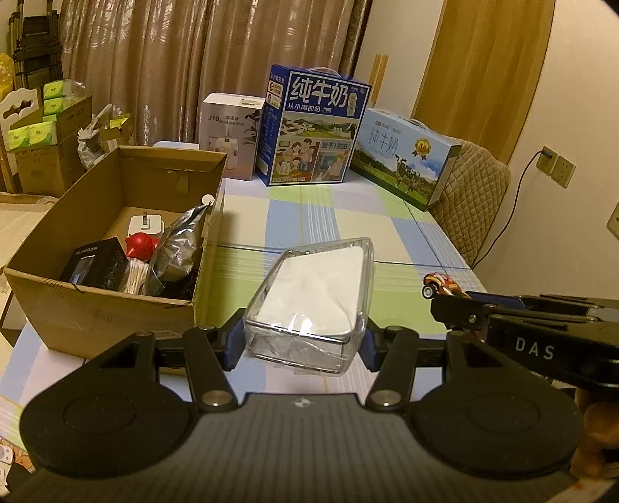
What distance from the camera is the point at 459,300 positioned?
16.1 centimetres

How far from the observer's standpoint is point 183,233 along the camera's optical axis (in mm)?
370

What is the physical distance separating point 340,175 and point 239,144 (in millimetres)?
283

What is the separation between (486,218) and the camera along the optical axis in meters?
0.989

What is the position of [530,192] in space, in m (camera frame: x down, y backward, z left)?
(-0.198, -0.817, -0.854)

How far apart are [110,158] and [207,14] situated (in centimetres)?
129.8

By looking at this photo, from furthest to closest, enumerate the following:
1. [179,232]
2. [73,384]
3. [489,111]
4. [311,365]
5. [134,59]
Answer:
[134,59]
[489,111]
[179,232]
[311,365]
[73,384]

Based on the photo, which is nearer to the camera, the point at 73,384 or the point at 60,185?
the point at 73,384

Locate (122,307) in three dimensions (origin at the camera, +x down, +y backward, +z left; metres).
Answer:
(0.052, -0.201, 0.148)

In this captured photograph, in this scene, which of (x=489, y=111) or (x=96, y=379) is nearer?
(x=96, y=379)

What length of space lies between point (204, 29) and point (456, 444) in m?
1.725

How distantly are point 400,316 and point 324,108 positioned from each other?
1.528 ft

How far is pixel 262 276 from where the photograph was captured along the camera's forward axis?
1.436 feet

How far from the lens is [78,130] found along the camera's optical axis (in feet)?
3.054

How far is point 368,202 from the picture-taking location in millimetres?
719

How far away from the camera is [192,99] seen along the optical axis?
139.5 cm

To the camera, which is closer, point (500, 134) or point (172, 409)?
point (172, 409)

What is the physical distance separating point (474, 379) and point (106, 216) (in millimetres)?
534

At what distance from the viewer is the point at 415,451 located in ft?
0.137

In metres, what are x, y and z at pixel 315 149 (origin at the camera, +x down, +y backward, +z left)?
(-0.228, -0.664, -0.030)

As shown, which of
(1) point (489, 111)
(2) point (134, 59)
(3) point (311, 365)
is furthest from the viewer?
(2) point (134, 59)

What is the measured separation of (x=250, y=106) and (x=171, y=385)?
0.546 m

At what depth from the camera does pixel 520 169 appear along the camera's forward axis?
86.6 centimetres
